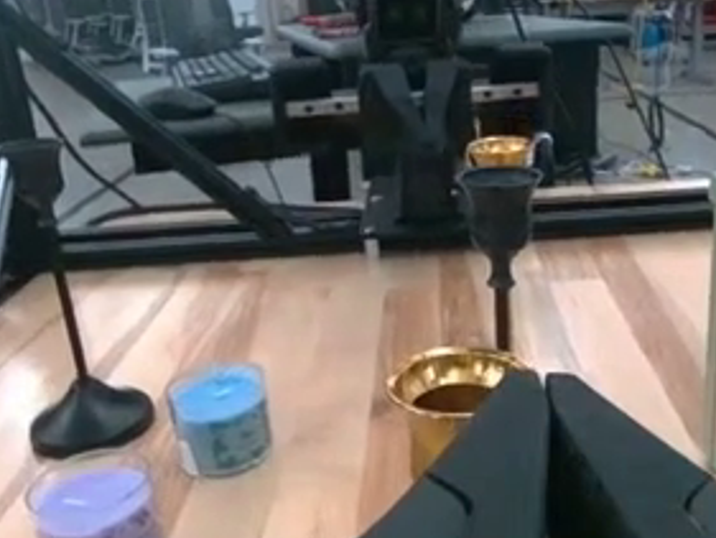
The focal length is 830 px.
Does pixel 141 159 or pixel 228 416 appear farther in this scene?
pixel 141 159

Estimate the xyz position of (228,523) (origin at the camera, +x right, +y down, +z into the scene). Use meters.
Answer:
(-0.060, 0.120, 0.402)

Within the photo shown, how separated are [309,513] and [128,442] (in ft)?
0.44

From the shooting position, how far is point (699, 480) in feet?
0.23

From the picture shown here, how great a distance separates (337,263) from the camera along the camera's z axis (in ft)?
2.39

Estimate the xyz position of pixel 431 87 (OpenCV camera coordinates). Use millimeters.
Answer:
(49, -117, 533)

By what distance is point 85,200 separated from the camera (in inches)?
34.13

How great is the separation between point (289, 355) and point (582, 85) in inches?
36.45

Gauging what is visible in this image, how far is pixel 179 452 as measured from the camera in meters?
0.47

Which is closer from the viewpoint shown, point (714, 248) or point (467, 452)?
point (467, 452)

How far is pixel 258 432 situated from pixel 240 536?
2.53 inches

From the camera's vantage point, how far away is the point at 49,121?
0.80 meters

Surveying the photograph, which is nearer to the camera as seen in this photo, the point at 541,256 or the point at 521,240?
the point at 521,240

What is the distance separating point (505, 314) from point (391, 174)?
494 millimetres

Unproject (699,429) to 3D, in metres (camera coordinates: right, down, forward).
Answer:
(0.184, 0.087, 0.428)

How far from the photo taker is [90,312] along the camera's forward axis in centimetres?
67.9

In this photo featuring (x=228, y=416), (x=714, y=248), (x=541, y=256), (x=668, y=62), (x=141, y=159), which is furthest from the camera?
(x=668, y=62)

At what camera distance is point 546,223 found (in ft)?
2.44

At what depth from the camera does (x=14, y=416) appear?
0.53 m

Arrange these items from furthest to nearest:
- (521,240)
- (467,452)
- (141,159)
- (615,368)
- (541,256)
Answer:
(141,159) > (541,256) > (615,368) > (521,240) > (467,452)

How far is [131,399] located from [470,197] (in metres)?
0.28

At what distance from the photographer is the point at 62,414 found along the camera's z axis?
490mm

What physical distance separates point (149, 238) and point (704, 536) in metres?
0.78
